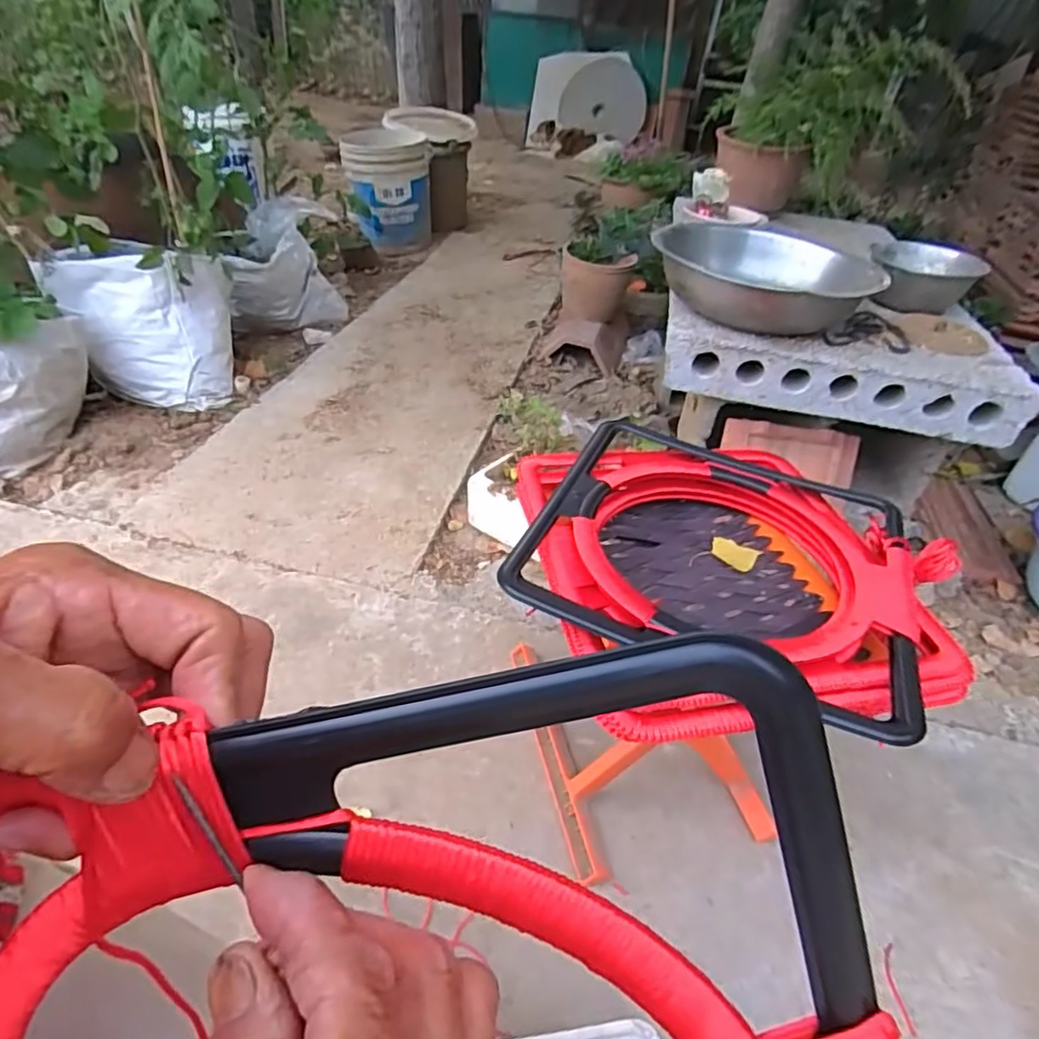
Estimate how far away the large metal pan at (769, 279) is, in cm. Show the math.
Opposite edges: (651, 238), (889, 285)
Actual size ≈ 35.2 cm
Apparent size = sqrt((889 - 651)^2 + (285 - 238)^2) = 243 px
Focal length ≈ 620 px
Depth = focal length * actual size / apparent size = 620 * 35.2 / 243 = 89.8 cm
